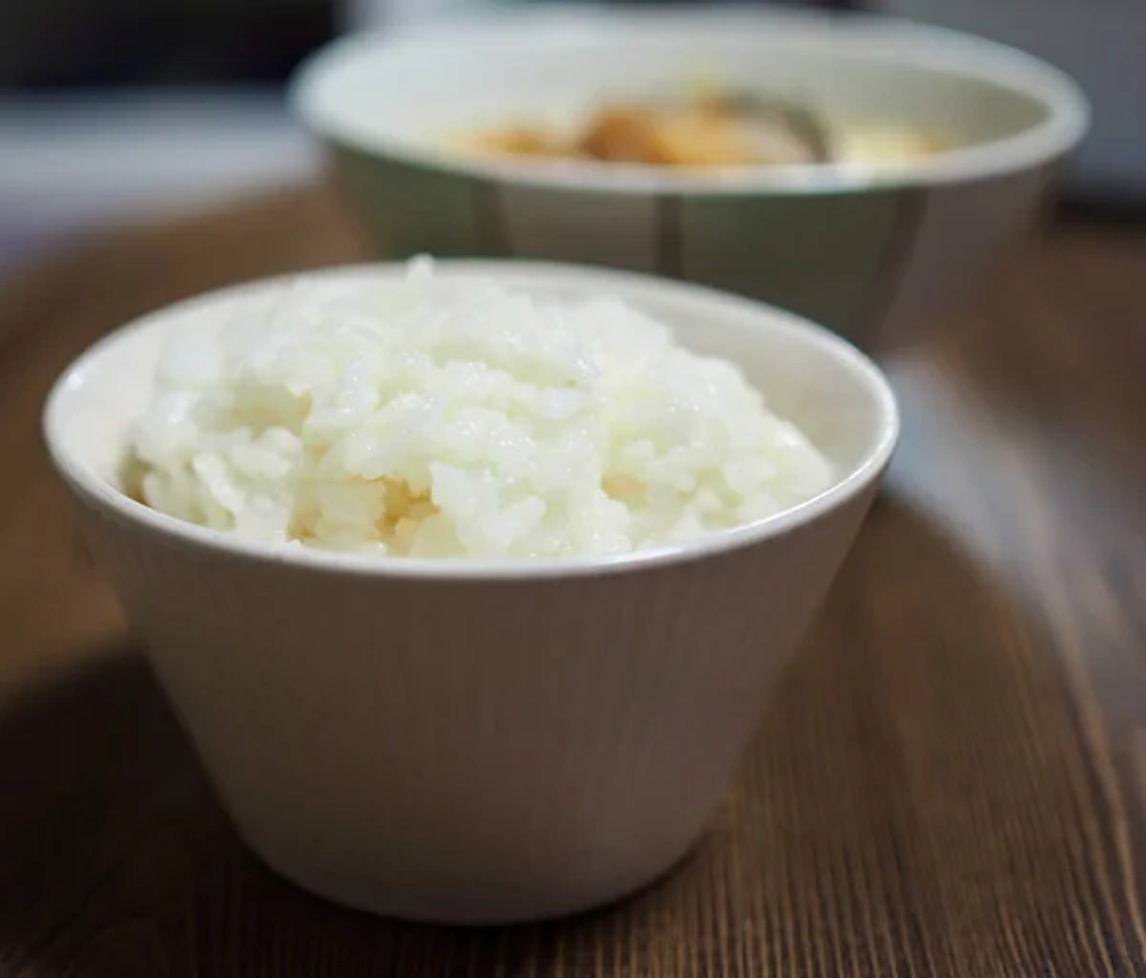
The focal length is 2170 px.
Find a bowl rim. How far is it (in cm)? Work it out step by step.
Location: (484, 570)
Edges: (48, 449), (896, 415)
Apparent span = sqrt((896 - 48)^2 + (449 - 415)^2) = 849 px
Physical span: about 11.5 cm
Depth = focal length * physical span / apparent span = 2170 * 11.5 / 849 = 29.4 cm
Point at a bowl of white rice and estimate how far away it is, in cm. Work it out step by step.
Location: (468, 558)
Edges: (102, 564), (841, 558)
Apparent span = sqrt((841 - 102)^2 + (564 - 558)^2) = 739 px
Physical span: about 10.3 cm
Depth = focal length * physical span / apparent span = 2170 * 10.3 / 739 = 30.2 cm
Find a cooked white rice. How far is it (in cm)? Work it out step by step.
Location: (459, 428)
Edges: (149, 411), (826, 463)
Apparent span = sqrt((826 - 149)^2 + (463 - 411)^2) = 679 px
Physical span: about 9.8 cm
Depth = focal length * physical span / apparent span = 2170 * 9.8 / 679 = 31.3 cm
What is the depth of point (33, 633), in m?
0.377
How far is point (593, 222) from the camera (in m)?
0.404
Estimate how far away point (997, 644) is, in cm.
38.2
